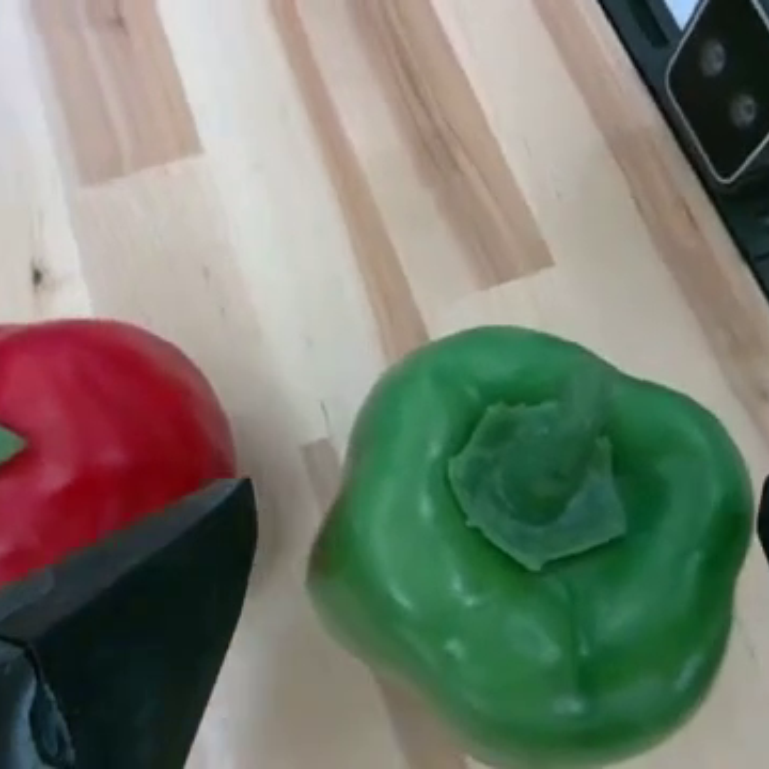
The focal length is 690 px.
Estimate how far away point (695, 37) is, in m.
0.191
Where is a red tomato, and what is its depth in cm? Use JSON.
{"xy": [43, 475], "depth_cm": 12.2}
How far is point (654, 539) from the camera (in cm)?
10.6
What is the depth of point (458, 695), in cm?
10.3
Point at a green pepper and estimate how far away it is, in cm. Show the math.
Pixel: (535, 532)
Edge pixels: (341, 488), (730, 620)
Span in the image = √((730 - 341)² + (620 - 488)²) = 411 px
Real span ≈ 6.4 cm
Distance = focal length · real span / span in the image = 690 · 6.4 / 411 = 10.7 cm
